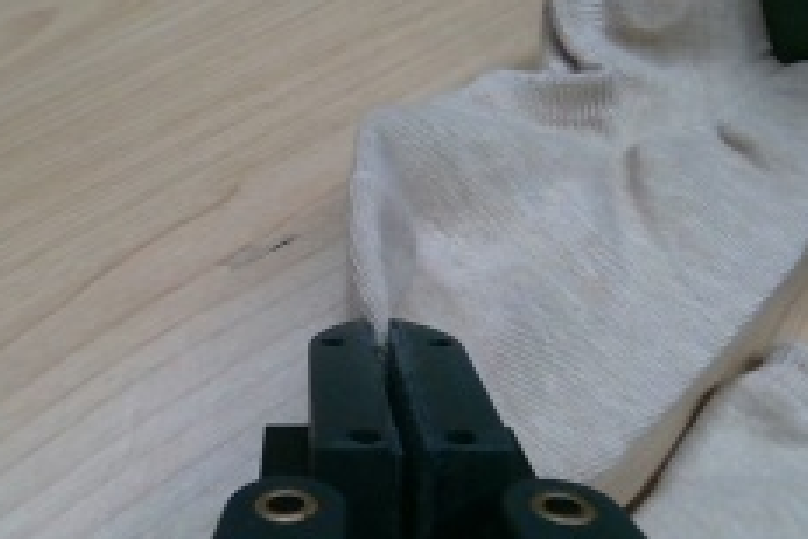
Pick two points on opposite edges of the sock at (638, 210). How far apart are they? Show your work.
Actual span ~ 8.0 cm
Edge pixels: (493, 75), (752, 316)
Span in pixels = sqrt((752 - 493)**2 + (316 - 75)**2) = 354 px
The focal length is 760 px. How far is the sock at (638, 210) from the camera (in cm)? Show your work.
Distance from the camera = focal length * actual span / span in pixels = 760 * 8.0 / 354 = 17.2 cm
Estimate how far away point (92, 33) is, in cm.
22.2
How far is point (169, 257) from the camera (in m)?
0.176
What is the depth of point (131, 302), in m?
0.168
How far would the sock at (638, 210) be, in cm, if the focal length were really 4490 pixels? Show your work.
Distance from the camera = focal length * actual span / span in pixels = 4490 * 8.0 / 354 = 101.5 cm
